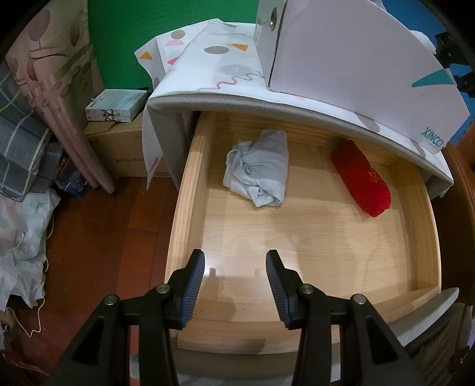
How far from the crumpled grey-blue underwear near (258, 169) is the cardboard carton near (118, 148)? Looks like 18.2 inches.
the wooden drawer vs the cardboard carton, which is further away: The cardboard carton, I'd say.
